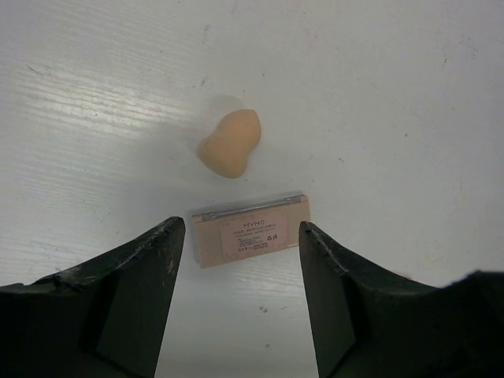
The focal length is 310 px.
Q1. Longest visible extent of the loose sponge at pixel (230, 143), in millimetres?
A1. 55 millimetres.

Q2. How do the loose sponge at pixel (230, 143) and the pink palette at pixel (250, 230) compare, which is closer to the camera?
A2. The loose sponge.

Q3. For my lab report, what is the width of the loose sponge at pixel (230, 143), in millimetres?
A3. 34 millimetres.

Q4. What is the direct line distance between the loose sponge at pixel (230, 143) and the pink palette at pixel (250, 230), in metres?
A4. 0.080 metres.

